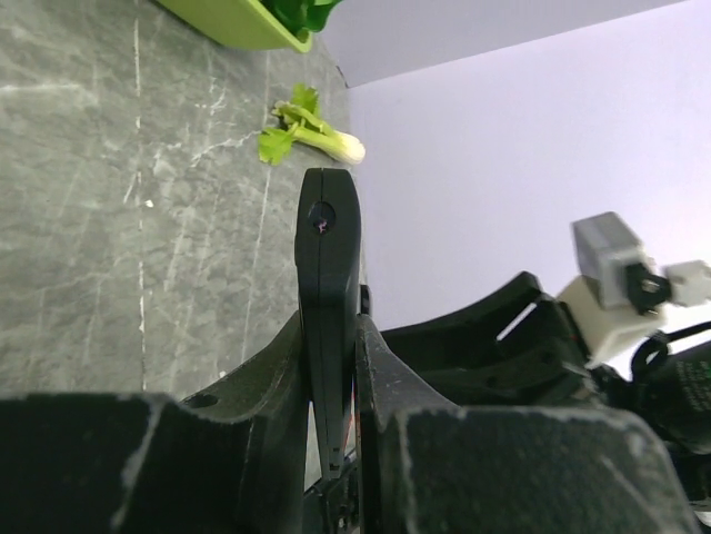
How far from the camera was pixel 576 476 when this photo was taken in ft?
0.101

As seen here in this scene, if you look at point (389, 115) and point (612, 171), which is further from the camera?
point (389, 115)

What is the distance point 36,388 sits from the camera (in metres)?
0.203

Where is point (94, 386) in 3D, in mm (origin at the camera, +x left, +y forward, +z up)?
(140, 233, -63)

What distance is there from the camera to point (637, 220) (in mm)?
775

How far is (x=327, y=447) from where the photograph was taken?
149 mm

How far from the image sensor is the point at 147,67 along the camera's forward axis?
314mm

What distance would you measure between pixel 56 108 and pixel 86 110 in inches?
0.80

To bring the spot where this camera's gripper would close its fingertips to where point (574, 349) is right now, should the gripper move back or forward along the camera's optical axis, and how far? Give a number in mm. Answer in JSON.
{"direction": "forward", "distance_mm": 90}

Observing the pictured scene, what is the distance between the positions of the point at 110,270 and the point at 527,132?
814 mm

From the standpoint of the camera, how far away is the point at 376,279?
888mm

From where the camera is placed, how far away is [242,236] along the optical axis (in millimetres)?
411

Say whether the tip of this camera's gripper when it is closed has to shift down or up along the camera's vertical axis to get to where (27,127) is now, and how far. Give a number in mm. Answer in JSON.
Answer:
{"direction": "up", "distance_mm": 90}

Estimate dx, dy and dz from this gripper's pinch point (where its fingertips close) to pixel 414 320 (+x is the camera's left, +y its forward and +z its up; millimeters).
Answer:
(-125, 706, -83)

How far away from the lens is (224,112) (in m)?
0.414

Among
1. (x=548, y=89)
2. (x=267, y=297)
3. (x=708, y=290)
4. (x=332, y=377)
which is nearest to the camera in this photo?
(x=332, y=377)

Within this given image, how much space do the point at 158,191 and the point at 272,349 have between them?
244 millimetres

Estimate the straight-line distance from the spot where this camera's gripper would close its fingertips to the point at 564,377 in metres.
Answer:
0.138

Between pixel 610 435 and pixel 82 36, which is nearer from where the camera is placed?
pixel 610 435

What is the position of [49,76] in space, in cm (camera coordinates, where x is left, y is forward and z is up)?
(16.6, 23.5, 10.6)

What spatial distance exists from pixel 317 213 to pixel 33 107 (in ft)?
0.714

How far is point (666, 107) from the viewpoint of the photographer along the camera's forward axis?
2.589 feet

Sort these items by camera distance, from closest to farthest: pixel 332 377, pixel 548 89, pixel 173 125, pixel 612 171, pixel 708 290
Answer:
pixel 332 377
pixel 708 290
pixel 173 125
pixel 612 171
pixel 548 89

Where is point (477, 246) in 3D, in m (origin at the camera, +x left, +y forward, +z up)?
(-0.239, 0.845, 0.045)

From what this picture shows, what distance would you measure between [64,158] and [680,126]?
0.946m

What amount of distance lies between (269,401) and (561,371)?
188mm

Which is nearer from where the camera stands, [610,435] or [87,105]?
[610,435]
